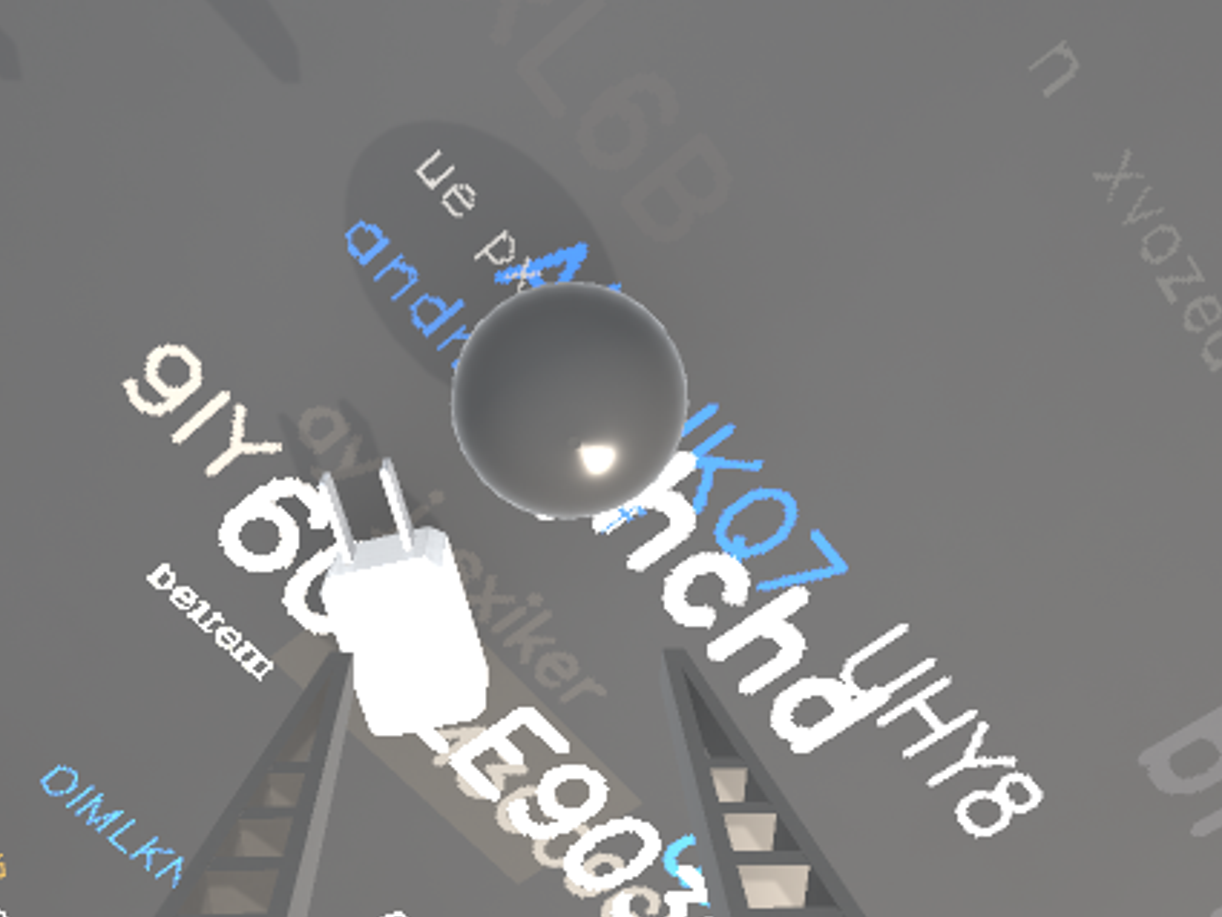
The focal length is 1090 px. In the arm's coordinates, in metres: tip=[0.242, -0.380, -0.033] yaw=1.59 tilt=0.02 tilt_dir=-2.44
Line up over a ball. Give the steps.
Ball: at (570, 401)
Where the gripper would land: (510, 502)
Error right in the picture: about 0.009 m
Error up in the picture: about 0.024 m
Picture right, in the arm's axes = (cos(yaw), sin(yaw)) = (cos(1.59), sin(1.59)) = (-0.019, 1.000)
Picture up, in the arm's axes = (-sin(yaw), cos(yaw)) = (-1.000, -0.019)
Move = error right * picture right + error up * picture up = 0.009 * (-0.019, 1.000) + 0.024 * (-1.000, -0.019) = (-0.024, 0.009) m
Goal = tip + move = (0.242, -0.380) + (-0.024, 0.009) = (0.218, -0.371) m
Distance to move = sqrt((-0.024)^2 + 0.009^2) = 0.026 m
Already lined up (within 0.02 m)? 0.026 >= 0.02, so no
